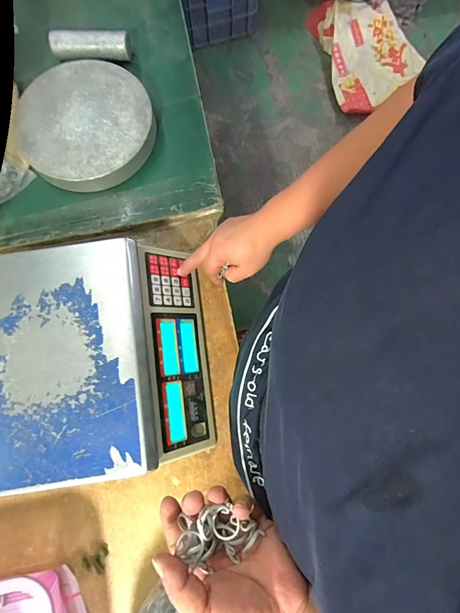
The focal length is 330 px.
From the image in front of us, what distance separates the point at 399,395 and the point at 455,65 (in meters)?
0.147

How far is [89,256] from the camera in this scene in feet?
1.351

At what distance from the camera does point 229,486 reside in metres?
0.456

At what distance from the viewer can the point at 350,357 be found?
133 millimetres

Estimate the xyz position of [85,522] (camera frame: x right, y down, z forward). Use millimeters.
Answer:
(-194, 290, 446)

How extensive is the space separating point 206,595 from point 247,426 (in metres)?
0.116

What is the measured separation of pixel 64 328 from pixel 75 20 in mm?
563

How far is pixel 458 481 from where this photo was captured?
0.104 meters

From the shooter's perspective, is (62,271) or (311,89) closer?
(62,271)

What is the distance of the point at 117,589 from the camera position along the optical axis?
430 millimetres

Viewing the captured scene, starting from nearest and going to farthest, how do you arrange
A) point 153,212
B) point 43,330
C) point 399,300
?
point 399,300
point 43,330
point 153,212

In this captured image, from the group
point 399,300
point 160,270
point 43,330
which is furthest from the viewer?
point 160,270

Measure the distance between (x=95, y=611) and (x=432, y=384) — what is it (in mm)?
540

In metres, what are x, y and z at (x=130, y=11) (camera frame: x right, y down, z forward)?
(-0.175, -0.522, 0.587)

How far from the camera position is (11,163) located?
0.516 m

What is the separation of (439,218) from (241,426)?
0.764 feet

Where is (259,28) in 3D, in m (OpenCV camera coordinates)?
(0.124, -1.173, 1.404)

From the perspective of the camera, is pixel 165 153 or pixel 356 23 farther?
pixel 356 23

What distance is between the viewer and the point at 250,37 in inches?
55.67

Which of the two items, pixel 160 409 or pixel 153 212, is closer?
pixel 160 409

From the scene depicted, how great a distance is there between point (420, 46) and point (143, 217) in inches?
62.26

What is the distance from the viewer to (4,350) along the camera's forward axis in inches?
15.42

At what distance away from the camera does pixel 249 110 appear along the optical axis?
1372mm
